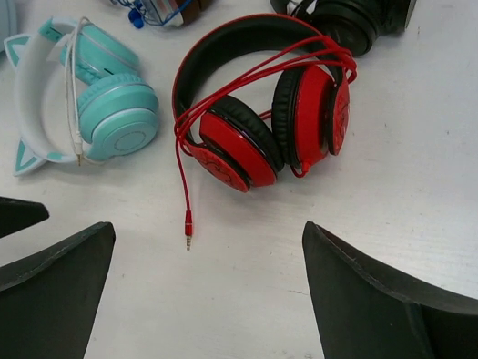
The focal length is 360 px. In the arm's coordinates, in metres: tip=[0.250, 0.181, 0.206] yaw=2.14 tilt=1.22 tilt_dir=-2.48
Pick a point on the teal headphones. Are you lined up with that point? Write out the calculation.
Teal headphones: pixel (116, 119)
Where the gripper would land if lowered vertically: (268, 276)
Error right in the picture: about -0.126 m
Error up in the picture: about 0.137 m
Picture right, in the arm's axes = (cos(yaw), sin(yaw)) = (cos(2.14), sin(2.14)) = (-0.539, 0.842)
Picture up, in the arm's axes = (-sin(yaw), cos(yaw)) = (-0.842, -0.539)
Move = error right * picture right + error up * picture up = -0.126 * (-0.539, 0.842) + 0.137 * (-0.842, -0.539) = (-0.047, -0.180) m
New position = tip + move = (0.250, 0.181) + (-0.047, -0.180) = (0.203, 0.001) m
Distance to move = sqrt((-0.047)^2 + (-0.180)^2) = 0.186 m
Lined up (within 0.02 m)? 0.186 >= 0.02, so no
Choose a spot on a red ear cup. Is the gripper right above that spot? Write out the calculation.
Red ear cup: pixel (231, 128)
Where the gripper would land if lowered vertically: (268, 276)
Error right in the picture: about -0.014 m
Error up in the picture: about 0.105 m
Picture right, in the arm's axes = (cos(yaw), sin(yaw)) = (cos(2.14), sin(2.14)) = (-0.539, 0.842)
Picture up, in the arm's axes = (-sin(yaw), cos(yaw)) = (-0.842, -0.539)
Move = error right * picture right + error up * picture up = -0.014 * (-0.539, 0.842) + 0.105 * (-0.842, -0.539) = (-0.081, -0.068) m
New position = tip + move = (0.250, 0.181) + (-0.081, -0.068) = (0.169, 0.113) m
Distance to move = sqrt((-0.081)^2 + (-0.068)^2) = 0.106 m
Lined up (within 0.02 m)? 0.106 >= 0.02, so no
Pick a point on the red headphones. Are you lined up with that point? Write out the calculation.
Red headphones: pixel (245, 155)
Where the gripper would land if lowered vertically: (268, 276)
Error right in the picture: about -0.006 m
Error up in the picture: about 0.086 m
Picture right, in the arm's axes = (cos(yaw), sin(yaw)) = (cos(2.14), sin(2.14)) = (-0.539, 0.842)
Picture up, in the arm's axes = (-sin(yaw), cos(yaw)) = (-0.842, -0.539)
Move = error right * picture right + error up * picture up = -0.006 * (-0.539, 0.842) + 0.086 * (-0.842, -0.539) = (-0.069, -0.051) m
New position = tip + move = (0.250, 0.181) + (-0.069, -0.051) = (0.181, 0.130) m
Distance to move = sqrt((-0.069)^2 + (-0.051)^2) = 0.086 m
Lined up (within 0.02 m)? 0.086 >= 0.02, so no
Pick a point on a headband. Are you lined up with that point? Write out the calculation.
Headband: pixel (253, 33)
Where the gripper would land if lowered vertically: (268, 276)
Error right in the picture: about -0.003 m
Error up in the picture: about 0.244 m
Picture right, in the arm's axes = (cos(yaw), sin(yaw)) = (cos(2.14), sin(2.14)) = (-0.539, 0.842)
Picture up, in the arm's axes = (-sin(yaw), cos(yaw)) = (-0.842, -0.539)
Move = error right * picture right + error up * picture up = -0.003 * (-0.539, 0.842) + 0.244 * (-0.842, -0.539) = (-0.204, -0.134) m
New position = tip + move = (0.250, 0.181) + (-0.204, -0.134) = (0.046, 0.047) m
Distance to move = sqrt((-0.204)^2 + (-0.134)^2) = 0.244 m
Lined up (within 0.02 m)? 0.244 >= 0.02, so no
